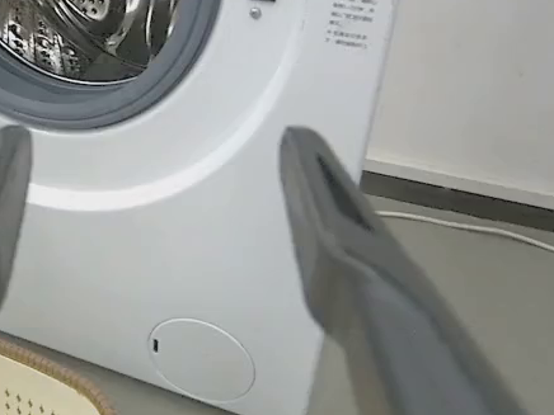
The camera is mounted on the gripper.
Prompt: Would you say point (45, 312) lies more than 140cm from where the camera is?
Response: nope

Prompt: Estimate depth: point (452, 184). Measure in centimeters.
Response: 111.9

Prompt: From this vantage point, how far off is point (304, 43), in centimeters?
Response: 47.0

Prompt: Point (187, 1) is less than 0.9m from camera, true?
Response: yep

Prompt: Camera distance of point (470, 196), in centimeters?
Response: 112.5

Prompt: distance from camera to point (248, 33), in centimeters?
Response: 49.4

